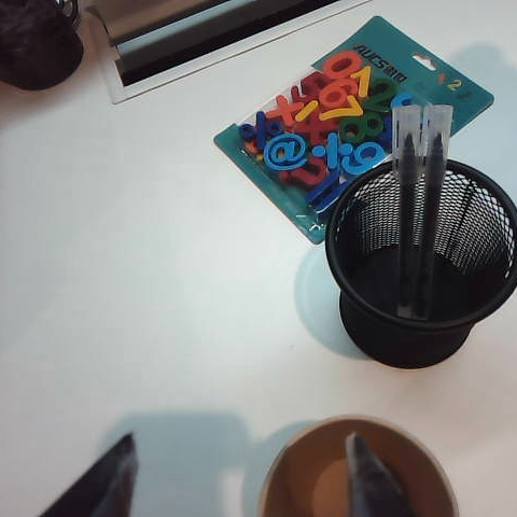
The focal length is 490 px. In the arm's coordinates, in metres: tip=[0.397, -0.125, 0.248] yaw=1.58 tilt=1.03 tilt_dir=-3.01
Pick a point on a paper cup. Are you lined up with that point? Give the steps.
Paper cup: pixel (305, 490)
Where the gripper would land if it went straight down: (342, 507)
Gap right in the picture ≈ -0.017 m
Gap up in the picture ≈ 0.007 m
Picture right, in the arm's axes = (cos(yaw), sin(yaw)) = (cos(1.58), sin(1.58)) = (-0.009, 1.000)
Picture up, in the arm's axes = (-sin(yaw), cos(yaw)) = (-1.000, -0.009)
Move = gap right * picture right + gap up * picture up = -0.017 * (-0.009, 1.000) + 0.007 * (-1.000, -0.009) = (-0.007, -0.017) m
New position = tip + move = (0.397, -0.125) + (-0.007, -0.017) = (0.390, -0.142) m
Distance to move = sqrt((-0.007)^2 + (-0.017)^2) = 0.018 m
Lined up (within 0.02 m)? 0.018 < 0.02, so yes
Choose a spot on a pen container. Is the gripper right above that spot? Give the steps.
Pen container: pixel (405, 343)
Where the gripper would land if it went straight down: (342, 507)
Gap right in the picture ≈ 0.042 m
Gap up in the picture ≈ 0.081 m
Picture right, in the arm's axes = (cos(yaw), sin(yaw)) = (cos(1.58), sin(1.58)) = (-0.009, 1.000)
Picture up, in the arm's axes = (-sin(yaw), cos(yaw)) = (-1.000, -0.009)
Move = gap right * picture right + gap up * picture up = 0.042 * (-0.009, 1.000) + 0.081 * (-1.000, -0.009) = (-0.081, 0.041) m
New position = tip + move = (0.397, -0.125) + (-0.081, 0.041) = (0.316, -0.084) m
Distance to move = sqrt((-0.081)^2 + 0.041^2) = 0.091 m
Lined up (within 0.02 m)? 0.091 >= 0.02, so no
